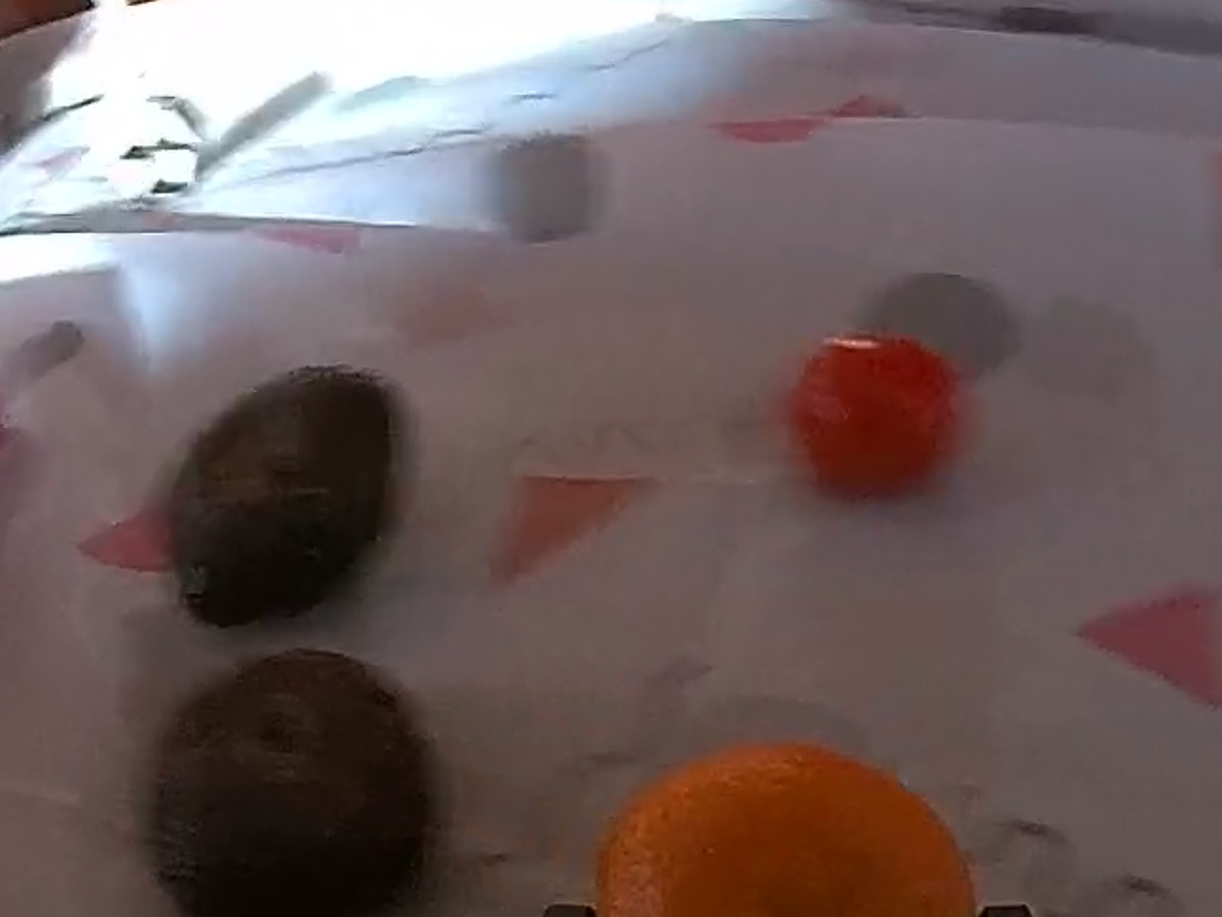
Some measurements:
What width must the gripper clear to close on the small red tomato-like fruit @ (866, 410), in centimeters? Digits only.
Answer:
2.8
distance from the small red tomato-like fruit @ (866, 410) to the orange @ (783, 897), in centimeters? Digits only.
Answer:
10.5
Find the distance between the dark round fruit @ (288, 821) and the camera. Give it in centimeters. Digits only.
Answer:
13.4
